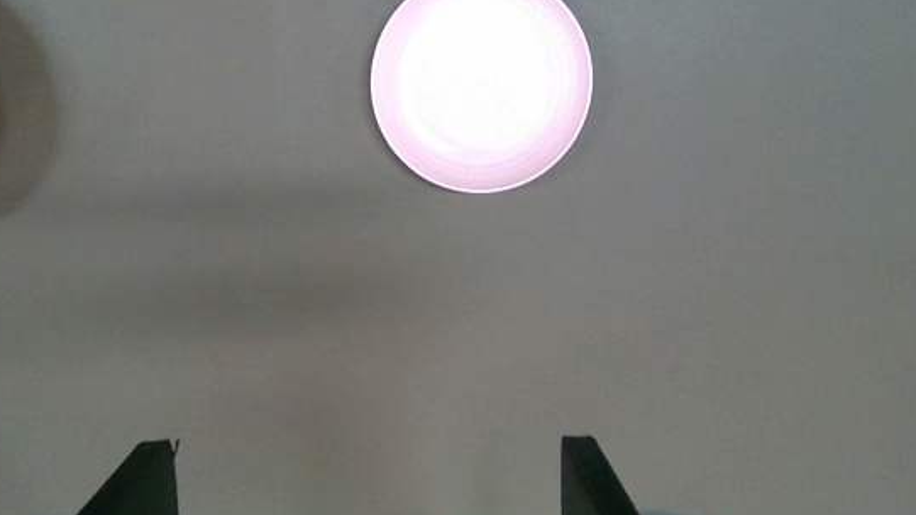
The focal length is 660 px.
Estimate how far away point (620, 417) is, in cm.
67.1
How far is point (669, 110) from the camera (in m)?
0.609
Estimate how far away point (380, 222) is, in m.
0.633
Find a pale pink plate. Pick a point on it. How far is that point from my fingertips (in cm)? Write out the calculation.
Where the fingertips would meet: pixel (368, 449), depth ≈ 16.4 cm
Pale pink plate: pixel (483, 78), depth ≈ 59.9 cm
Ahead = object depth − fingertip depth = 59.9 − 16.4 = 43.5 cm
Right of the fingertips ≈ 7.6 cm
Down from the fingertips ≈ -18.0 cm
Total distance = √(ahead² + right² + down²) = √(43.5² + 7.6² + (-18.0)²) = 47.7 cm
